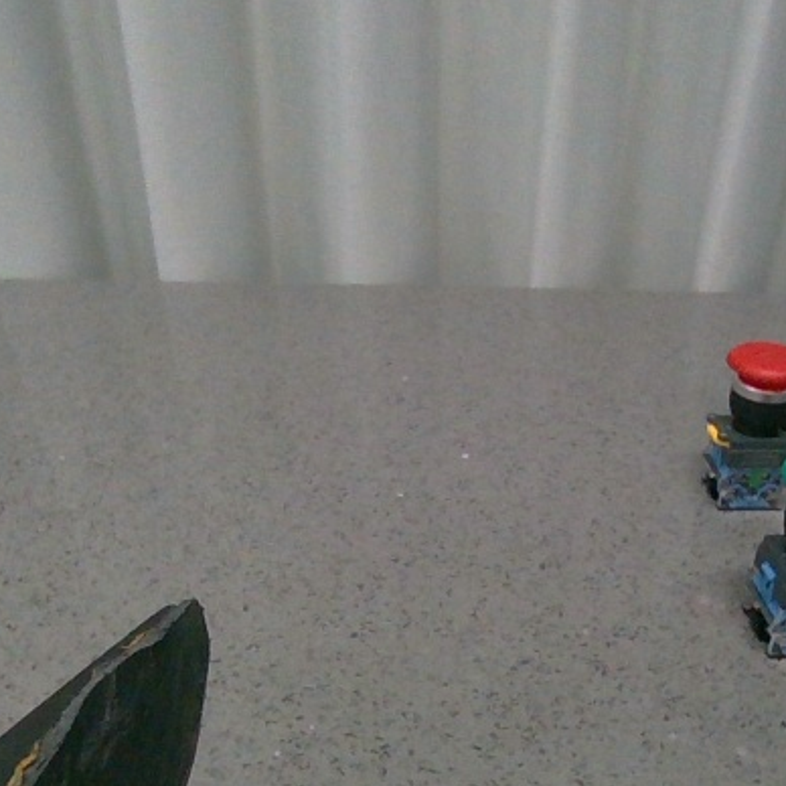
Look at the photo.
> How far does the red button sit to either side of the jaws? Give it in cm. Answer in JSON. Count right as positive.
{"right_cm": 13.1}
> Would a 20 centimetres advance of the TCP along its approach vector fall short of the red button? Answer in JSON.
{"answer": true}
